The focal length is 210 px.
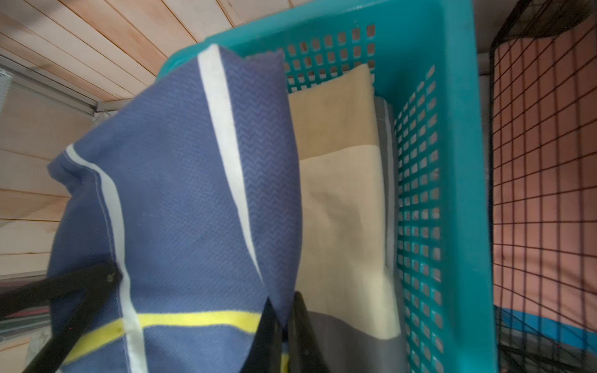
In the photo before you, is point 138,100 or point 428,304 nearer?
point 138,100

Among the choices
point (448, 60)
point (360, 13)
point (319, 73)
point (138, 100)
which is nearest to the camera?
point (138, 100)

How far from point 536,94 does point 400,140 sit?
92 mm

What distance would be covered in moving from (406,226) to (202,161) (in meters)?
0.144

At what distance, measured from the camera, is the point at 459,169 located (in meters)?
0.103

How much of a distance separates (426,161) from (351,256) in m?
0.076

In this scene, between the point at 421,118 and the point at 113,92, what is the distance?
23.31 inches

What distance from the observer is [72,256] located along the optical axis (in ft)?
0.415

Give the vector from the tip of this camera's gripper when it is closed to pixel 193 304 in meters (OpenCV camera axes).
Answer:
(-0.055, 0.011, 0.021)

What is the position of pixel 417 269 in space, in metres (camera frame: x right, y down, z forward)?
(0.082, 0.051, 0.135)

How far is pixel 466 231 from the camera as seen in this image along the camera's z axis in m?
0.098

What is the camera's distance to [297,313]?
3.08 inches

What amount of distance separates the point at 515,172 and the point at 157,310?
0.266 meters

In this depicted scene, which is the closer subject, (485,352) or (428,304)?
(485,352)

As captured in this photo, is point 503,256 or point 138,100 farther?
point 503,256

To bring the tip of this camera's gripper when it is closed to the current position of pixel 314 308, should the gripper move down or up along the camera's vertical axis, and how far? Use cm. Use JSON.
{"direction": "down", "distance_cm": 3.7}

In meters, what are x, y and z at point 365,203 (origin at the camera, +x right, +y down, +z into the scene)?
(0.054, 0.012, 0.151)

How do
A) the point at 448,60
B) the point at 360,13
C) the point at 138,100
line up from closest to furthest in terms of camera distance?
the point at 138,100
the point at 448,60
the point at 360,13

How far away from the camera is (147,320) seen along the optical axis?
12.8cm

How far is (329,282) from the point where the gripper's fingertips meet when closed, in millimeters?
71

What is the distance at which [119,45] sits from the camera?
33.3cm

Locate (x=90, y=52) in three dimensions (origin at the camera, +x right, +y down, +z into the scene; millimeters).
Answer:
(-338, -209, 353)

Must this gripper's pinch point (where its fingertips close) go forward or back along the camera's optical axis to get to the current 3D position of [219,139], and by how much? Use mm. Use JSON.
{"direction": "back", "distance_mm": 18}

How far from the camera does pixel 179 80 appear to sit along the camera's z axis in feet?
0.256

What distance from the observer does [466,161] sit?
103mm

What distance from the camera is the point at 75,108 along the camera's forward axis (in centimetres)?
46.7

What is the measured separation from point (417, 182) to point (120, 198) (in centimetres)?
18.8
